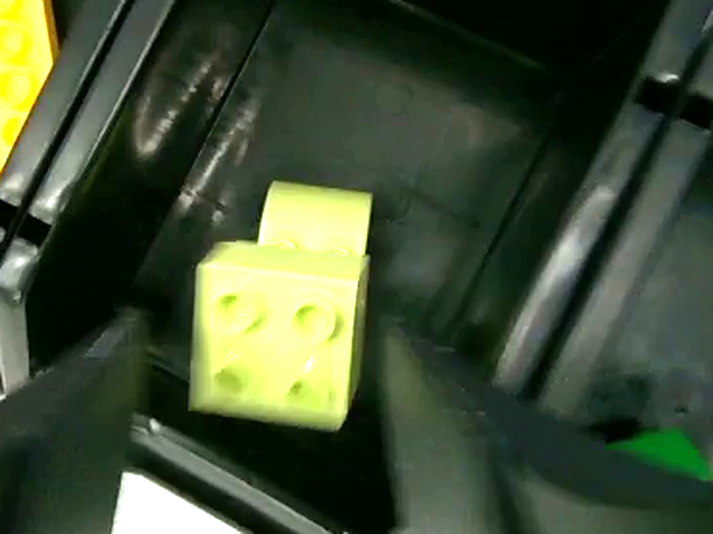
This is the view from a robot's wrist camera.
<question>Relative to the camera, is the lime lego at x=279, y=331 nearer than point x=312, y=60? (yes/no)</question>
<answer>Yes</answer>
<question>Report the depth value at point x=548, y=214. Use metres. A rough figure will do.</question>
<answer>Approximately 0.19 m</answer>
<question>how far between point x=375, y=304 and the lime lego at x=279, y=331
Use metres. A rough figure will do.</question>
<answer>Approximately 0.05 m</answer>
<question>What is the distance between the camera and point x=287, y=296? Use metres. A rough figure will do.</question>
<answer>Approximately 0.21 m</answer>
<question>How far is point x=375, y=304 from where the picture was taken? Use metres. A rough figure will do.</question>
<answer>Approximately 0.24 m</answer>
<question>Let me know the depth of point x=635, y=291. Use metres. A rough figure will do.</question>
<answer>Approximately 0.17 m</answer>
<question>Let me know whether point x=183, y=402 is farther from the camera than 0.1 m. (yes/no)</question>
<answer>Yes</answer>
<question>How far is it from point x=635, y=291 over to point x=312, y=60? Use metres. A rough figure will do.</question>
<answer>Approximately 0.13 m</answer>
